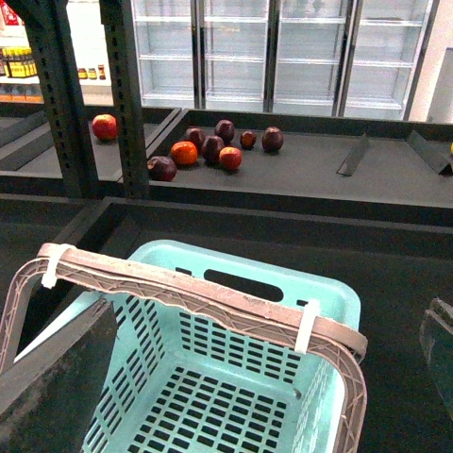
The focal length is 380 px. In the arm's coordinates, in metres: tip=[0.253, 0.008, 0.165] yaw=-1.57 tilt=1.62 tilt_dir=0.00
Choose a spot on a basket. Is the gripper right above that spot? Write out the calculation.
Basket: at (339, 300)
Spot straight below the gripper: below the picture
Gap right in the picture ≈ 0.122 m
Gap up in the picture ≈ 0.267 m
Picture right, in the arm's axes = (cos(yaw), sin(yaw)) = (cos(-1.57), sin(-1.57)) = (0.001, -1.000)
Picture up, in the arm's axes = (-sin(yaw), cos(yaw)) = (1.000, 0.001)
Move = gap right × picture right + gap up × picture up = 0.122 × (0.001, -1.000) + 0.267 × (1.000, 0.001) = (0.267, -0.122) m
New position = tip + move = (0.253, 0.008) + (0.267, -0.122) = (0.520, -0.114) m
Length of the move = √(0.267² + (-0.122)²) = 0.294 m
Lined up (within 0.02 m)? 0.294 ≥ 0.02, so no
